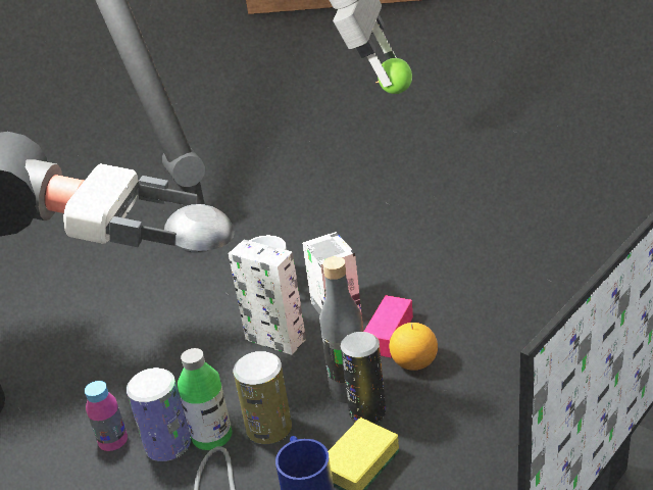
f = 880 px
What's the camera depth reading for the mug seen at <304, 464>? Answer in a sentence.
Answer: It's about 1.12 m away.
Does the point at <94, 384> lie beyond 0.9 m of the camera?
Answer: Yes.
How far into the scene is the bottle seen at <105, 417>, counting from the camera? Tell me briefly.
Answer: Looks like 1.22 m.
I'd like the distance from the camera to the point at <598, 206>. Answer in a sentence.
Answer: It's roughly 1.65 m from the lens.
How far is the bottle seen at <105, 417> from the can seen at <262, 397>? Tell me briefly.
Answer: Close to 0.23 m.
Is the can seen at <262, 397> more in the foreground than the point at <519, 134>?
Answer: Yes.
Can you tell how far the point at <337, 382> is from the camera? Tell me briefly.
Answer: Looks like 1.27 m.
